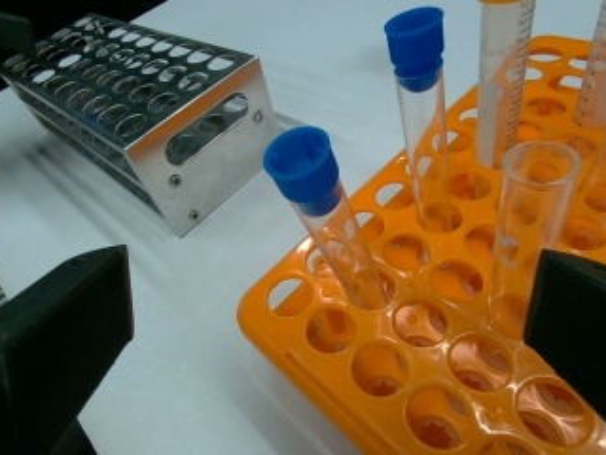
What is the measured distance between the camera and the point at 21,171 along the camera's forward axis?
1.189ft

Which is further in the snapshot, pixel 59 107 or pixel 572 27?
pixel 572 27

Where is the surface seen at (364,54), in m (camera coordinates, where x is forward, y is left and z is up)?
(0.374, -0.055, 0.157)

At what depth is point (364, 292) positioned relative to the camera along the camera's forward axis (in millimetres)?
145

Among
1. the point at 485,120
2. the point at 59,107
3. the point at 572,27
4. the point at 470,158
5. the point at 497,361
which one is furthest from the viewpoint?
the point at 572,27

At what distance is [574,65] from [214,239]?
23.7 centimetres

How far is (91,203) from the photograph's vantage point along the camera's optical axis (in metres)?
0.311

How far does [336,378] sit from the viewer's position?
0.454 ft

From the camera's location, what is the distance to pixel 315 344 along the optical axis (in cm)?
15.2

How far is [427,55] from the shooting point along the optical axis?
0.119m

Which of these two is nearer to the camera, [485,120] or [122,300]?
[122,300]

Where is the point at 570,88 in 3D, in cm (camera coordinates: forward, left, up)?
(21.9, -13.9, 7.3)

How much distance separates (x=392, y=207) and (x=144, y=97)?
0.166 meters

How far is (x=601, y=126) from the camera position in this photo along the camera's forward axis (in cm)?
18.9

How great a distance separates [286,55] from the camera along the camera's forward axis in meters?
0.403

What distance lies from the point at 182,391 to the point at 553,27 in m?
0.382
